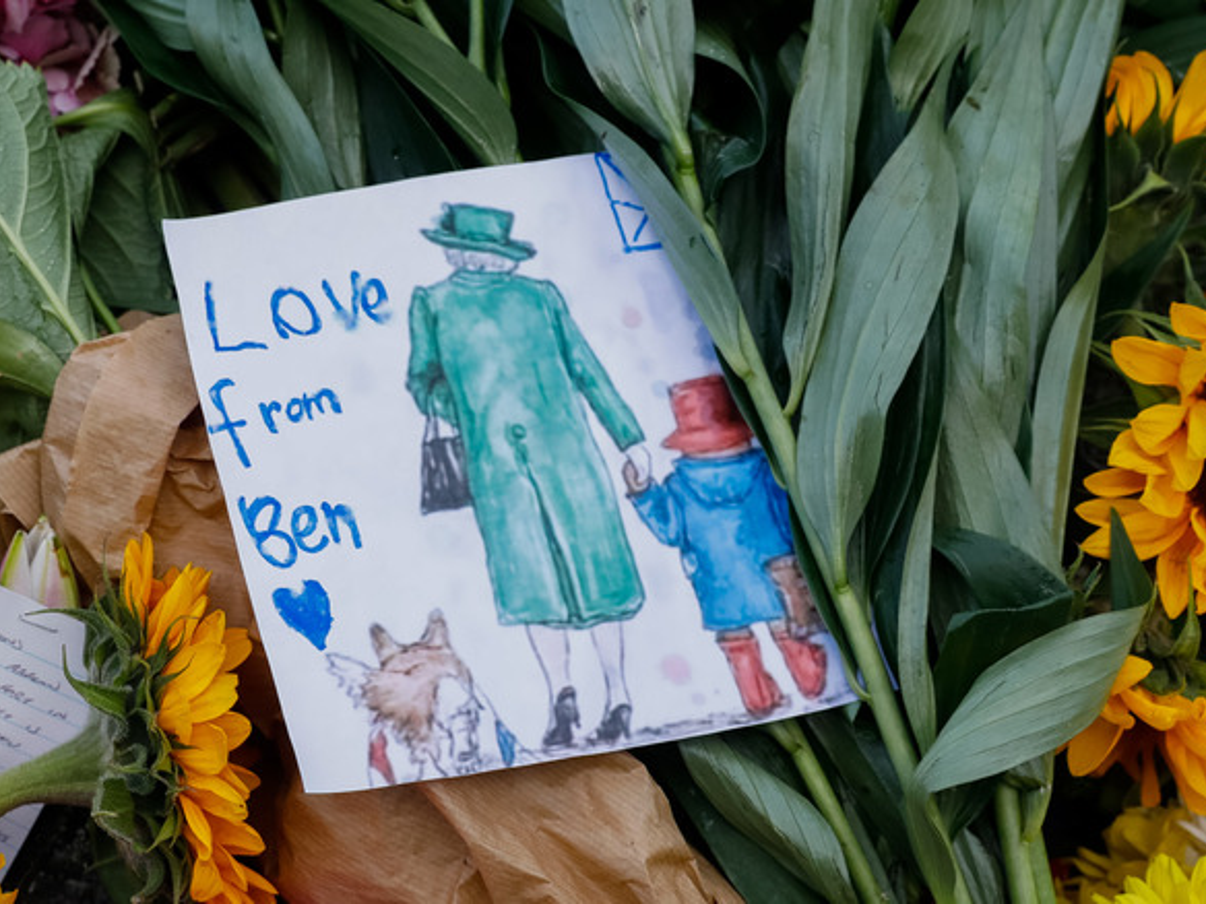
1. Calculate the distance from the paper note with writing at (488, 477) to the spot at (488, 589). Answer in inches.
1.3 inches
2. Compute the depth of the spot at (680, 713) in camera coordinates. Answer in inches.
19.0 inches
3. The paper note with writing at (488, 477) closer than 10 inches to the lens?
nope
4. In three-dimensional space, how far apart are the spot at (680, 713) and the spot at (752, 653), in inches?
1.1 inches
5. Tell me the distance from the viewpoint to the spot at (752, 653). Answer in inches.
19.2 inches
6. Is the spot at (488, 589) more distant from the camera than 30 inches?
nope
